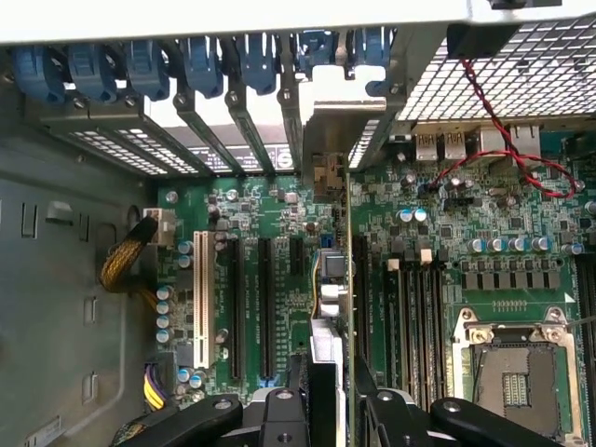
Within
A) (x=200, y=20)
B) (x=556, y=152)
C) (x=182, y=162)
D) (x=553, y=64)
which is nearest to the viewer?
(x=200, y=20)

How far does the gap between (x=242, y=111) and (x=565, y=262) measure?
227mm

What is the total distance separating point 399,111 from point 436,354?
16.1 centimetres

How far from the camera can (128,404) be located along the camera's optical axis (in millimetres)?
219

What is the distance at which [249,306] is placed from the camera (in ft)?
0.796

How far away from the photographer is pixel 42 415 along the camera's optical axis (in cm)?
15.2

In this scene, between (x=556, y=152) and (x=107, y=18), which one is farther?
(x=556, y=152)

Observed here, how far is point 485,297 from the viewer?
0.774 ft

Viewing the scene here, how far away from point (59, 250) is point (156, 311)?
9.5 cm

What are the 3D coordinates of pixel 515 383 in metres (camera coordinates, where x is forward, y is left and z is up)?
(0.229, -0.138, -0.098)

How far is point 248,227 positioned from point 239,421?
0.164 metres

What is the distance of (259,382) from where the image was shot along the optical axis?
23.7 cm

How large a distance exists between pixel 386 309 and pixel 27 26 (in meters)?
0.220

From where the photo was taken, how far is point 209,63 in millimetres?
128

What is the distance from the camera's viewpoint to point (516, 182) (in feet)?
0.790

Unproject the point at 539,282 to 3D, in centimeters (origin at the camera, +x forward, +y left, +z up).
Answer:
(22.8, -15.2, -3.5)

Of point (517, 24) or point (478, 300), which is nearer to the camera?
point (517, 24)

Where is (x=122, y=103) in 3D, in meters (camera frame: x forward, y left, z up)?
(0.142, 0.068, 0.048)

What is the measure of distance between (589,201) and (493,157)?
79 millimetres

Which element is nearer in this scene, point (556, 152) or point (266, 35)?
point (266, 35)

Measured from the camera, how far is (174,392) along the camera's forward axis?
0.234 meters

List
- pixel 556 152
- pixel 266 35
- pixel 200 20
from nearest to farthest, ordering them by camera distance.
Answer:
pixel 200 20, pixel 266 35, pixel 556 152

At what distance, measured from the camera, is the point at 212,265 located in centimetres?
24.0
